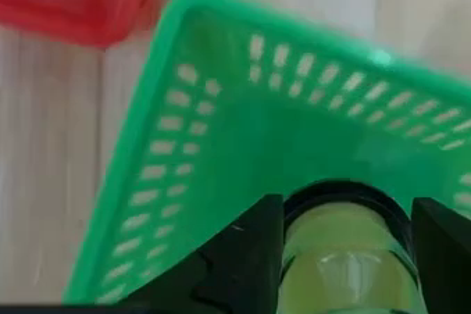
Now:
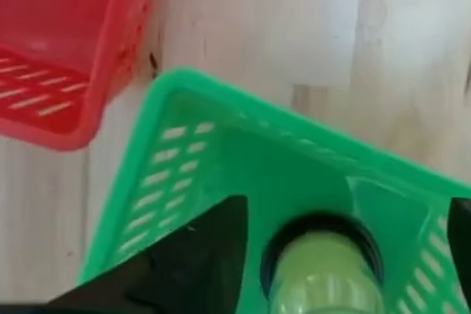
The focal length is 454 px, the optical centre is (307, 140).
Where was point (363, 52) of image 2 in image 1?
out of view
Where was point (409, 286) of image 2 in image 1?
hidden
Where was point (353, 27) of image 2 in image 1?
out of view
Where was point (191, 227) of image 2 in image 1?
on the gripper
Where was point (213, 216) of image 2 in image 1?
on the gripper
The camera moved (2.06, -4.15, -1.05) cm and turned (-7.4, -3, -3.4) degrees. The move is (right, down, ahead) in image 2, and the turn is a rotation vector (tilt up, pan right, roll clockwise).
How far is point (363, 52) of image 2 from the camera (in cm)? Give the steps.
Match in image 1: out of view, so can't triangulate
Estimated depth ≈ 16.8 cm
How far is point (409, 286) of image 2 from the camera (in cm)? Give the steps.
Match in image 1: hidden, so can't triangulate
Estimated depth ≈ 17.2 cm
